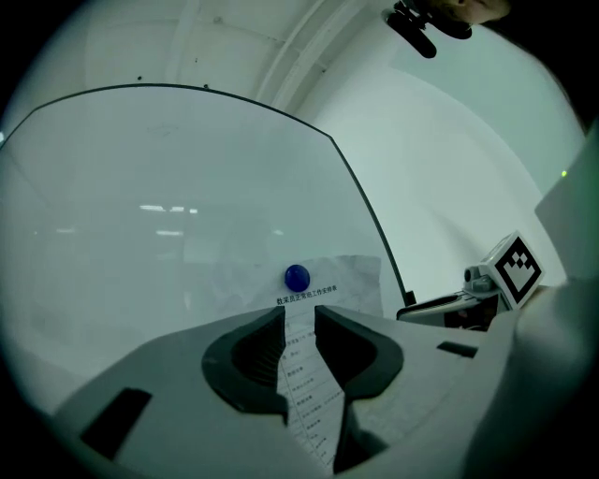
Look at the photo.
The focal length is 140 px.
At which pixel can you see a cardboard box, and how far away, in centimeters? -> I can't find the cardboard box in this picture.
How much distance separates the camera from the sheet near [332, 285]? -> Its depth is about 17 cm.
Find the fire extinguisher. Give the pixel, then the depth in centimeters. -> There isn't a fire extinguisher in this view.
